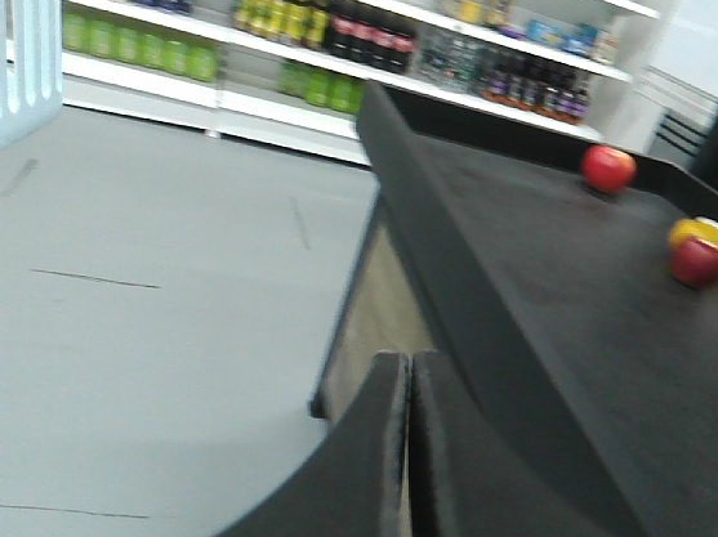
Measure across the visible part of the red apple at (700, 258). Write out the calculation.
Actual size ~ 6.9 cm
Edges: (690, 285), (707, 241)
Apparent size = sqrt((707 - 690)**2 + (285 - 241)**2) = 47 px
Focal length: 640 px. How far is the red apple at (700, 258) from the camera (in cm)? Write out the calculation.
Depth = focal length * actual size / apparent size = 640 * 6.9 / 47 = 94.0 cm
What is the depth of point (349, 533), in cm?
6.3
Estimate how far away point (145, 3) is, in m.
2.618
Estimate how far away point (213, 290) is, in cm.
179.2
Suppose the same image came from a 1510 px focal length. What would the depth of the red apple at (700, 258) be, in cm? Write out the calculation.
Depth = focal length * actual size / apparent size = 1510 * 6.9 / 47 = 221.7 cm
